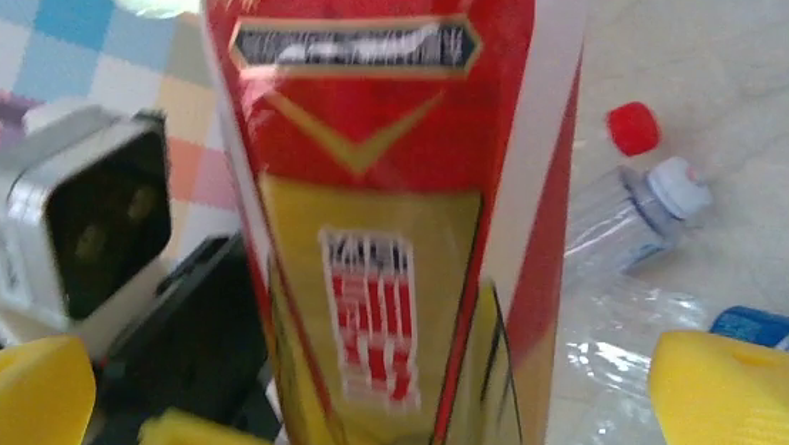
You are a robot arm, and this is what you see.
Q: If the screen darkens row by row starting at the bottom, which of the bottle at (630,217) or the red cap at (633,127) goes dark first?
A: the bottle
Q: If the red cap at (633,127) slid sideways at a constant speed, which way, left or right, would get it out of the photo sooner?
A: right
